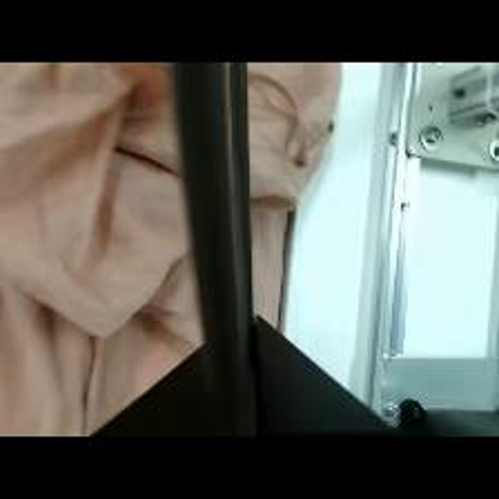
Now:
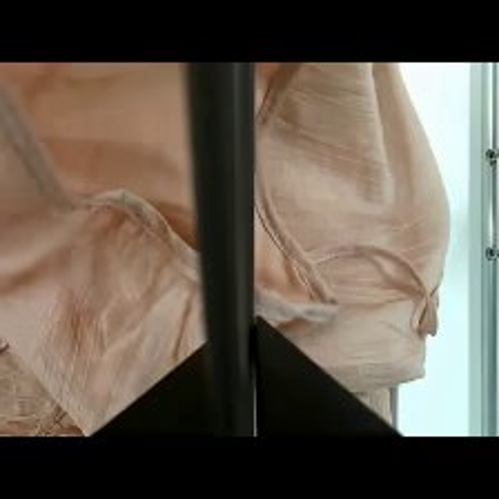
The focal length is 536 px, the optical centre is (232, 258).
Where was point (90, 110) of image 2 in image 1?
out of view
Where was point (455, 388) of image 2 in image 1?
[349, 247]
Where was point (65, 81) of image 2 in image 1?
out of view
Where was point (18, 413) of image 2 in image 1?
out of view
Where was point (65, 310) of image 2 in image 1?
out of view
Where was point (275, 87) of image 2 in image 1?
out of view
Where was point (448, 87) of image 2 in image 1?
out of view
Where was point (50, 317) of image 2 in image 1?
out of view
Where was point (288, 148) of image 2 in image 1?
out of view
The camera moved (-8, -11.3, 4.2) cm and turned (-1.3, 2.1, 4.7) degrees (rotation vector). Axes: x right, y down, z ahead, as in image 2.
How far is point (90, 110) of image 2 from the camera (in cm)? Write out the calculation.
Match in image 1: out of view, so can't triangulate
Depth by eye ≈ 25.6 cm
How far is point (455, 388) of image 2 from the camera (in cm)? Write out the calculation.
Match in image 1: (349, 247)
Lens distortion: small
With the camera's turn undone = (349, 247) rotated by (1.3, -2.1, -4.7) degrees = (327, 226)
Shift in y = 226 − 388 = -162 px
Pixels from centre = 226 − 258 = -32 px
Depth = (focal length × move down − pixels from centre × move ahead) ÷ shift = (536 × (-11.3) − (-32) × 4.2) ÷ (-162) = (-6056.8 − (-134.4)) ÷ (-162) = -5922.4 ÷ (-162) = 36.6 cm
